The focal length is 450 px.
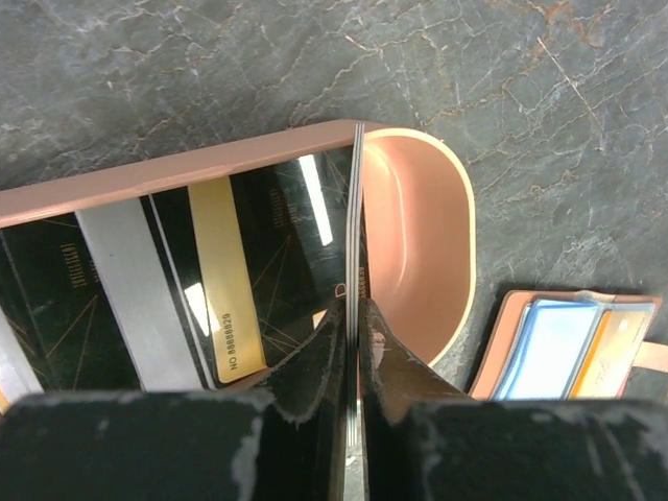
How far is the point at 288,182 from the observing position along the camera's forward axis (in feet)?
0.534

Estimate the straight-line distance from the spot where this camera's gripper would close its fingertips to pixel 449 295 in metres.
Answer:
0.054

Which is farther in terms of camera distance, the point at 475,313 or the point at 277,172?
the point at 475,313

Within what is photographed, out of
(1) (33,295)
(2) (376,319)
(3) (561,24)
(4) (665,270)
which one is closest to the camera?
(2) (376,319)

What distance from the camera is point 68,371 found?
153 millimetres

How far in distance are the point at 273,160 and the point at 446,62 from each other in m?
0.093

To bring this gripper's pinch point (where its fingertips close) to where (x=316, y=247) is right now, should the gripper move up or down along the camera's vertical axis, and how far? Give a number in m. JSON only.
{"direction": "up", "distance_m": 0.020}

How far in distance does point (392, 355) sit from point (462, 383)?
0.617 ft

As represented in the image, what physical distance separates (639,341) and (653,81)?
6.97 inches

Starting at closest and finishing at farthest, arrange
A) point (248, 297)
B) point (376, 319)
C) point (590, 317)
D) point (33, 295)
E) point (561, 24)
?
point (376, 319)
point (33, 295)
point (248, 297)
point (561, 24)
point (590, 317)

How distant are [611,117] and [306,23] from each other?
0.583ft

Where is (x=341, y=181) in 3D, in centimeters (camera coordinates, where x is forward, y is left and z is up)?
(17.3, -0.3, 2.7)

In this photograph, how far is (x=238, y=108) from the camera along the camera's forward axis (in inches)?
6.31

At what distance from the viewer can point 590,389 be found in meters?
0.302

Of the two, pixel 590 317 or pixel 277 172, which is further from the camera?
pixel 590 317

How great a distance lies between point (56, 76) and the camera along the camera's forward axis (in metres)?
0.137

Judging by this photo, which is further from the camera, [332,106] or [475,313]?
[475,313]

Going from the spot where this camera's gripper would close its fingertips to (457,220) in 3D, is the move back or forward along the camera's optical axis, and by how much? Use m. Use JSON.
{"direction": "forward", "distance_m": 0.021}

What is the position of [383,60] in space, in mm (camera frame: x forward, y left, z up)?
(175, -20, 74)

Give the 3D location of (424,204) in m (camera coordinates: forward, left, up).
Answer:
(0.183, -0.037, 0.019)

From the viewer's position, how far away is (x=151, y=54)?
14.5 centimetres

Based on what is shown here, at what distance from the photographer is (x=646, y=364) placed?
333mm

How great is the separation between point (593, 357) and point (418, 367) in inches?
10.15

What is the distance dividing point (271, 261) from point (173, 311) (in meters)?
0.038

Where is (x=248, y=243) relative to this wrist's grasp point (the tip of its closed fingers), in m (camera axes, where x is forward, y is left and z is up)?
(0.014, 0.037, 0.021)

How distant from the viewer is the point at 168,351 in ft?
0.539

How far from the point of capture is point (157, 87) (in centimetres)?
14.8
